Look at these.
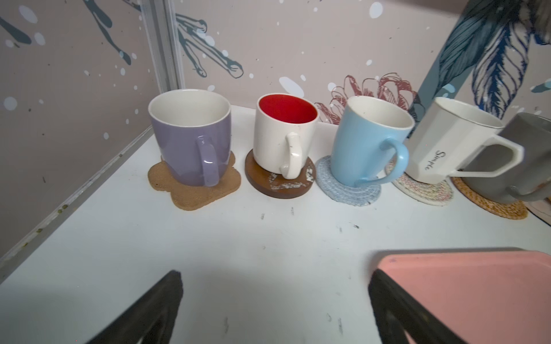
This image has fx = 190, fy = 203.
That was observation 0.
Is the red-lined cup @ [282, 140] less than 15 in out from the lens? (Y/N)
Y.
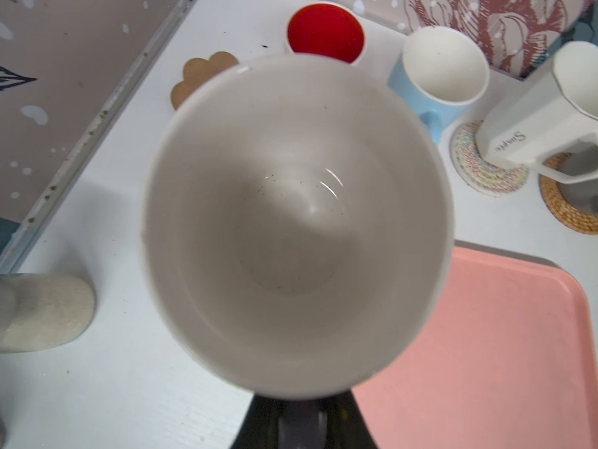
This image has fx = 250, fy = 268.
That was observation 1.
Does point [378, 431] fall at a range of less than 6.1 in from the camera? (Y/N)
N.
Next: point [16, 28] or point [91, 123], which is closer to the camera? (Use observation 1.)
Point [16, 28].
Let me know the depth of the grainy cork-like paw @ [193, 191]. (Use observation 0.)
Approximately 9.6 in.
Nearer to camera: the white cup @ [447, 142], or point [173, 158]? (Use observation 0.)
Point [173, 158].
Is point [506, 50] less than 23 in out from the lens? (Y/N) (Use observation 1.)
Y.
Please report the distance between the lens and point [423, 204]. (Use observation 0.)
Approximately 11.7 in.
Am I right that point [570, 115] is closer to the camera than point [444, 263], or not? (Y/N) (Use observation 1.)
N.
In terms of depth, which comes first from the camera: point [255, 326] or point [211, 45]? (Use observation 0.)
Point [255, 326].
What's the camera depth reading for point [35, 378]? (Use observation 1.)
Approximately 9.4 in.
